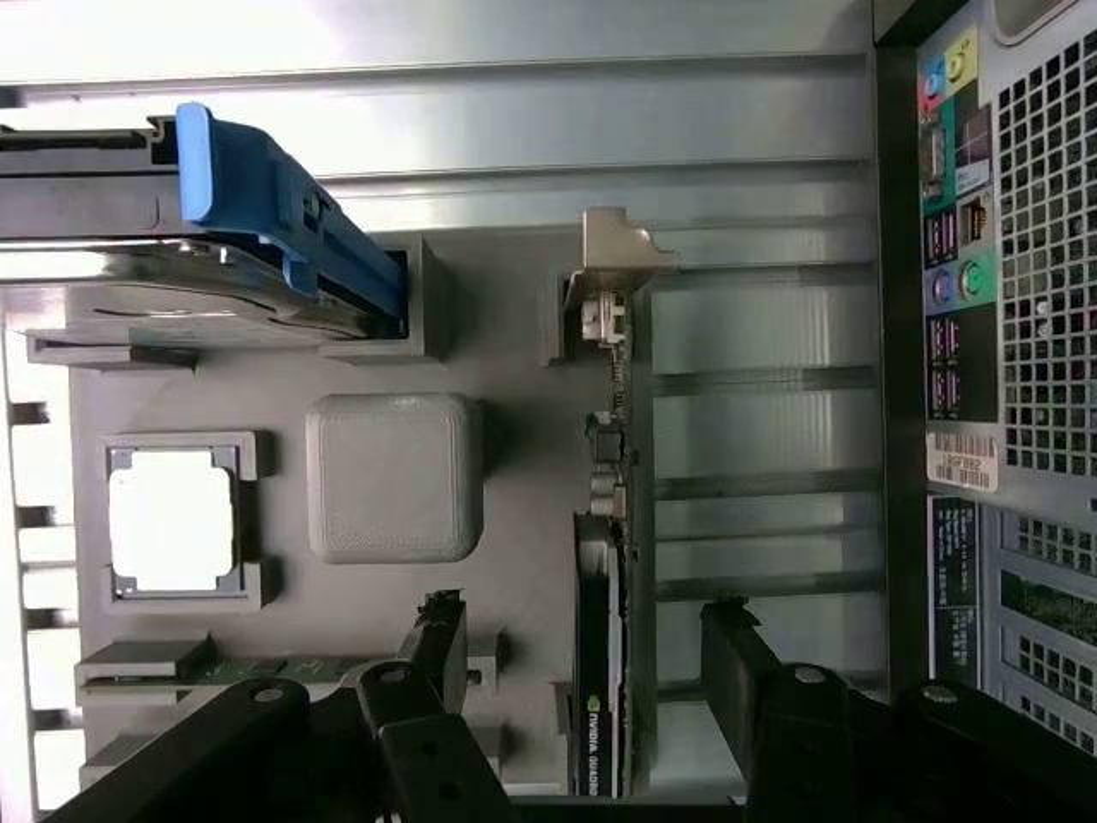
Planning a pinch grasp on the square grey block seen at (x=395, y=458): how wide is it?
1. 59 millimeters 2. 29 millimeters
2. 29 millimeters
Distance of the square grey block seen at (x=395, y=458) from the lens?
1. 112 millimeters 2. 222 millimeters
1. 112 millimeters
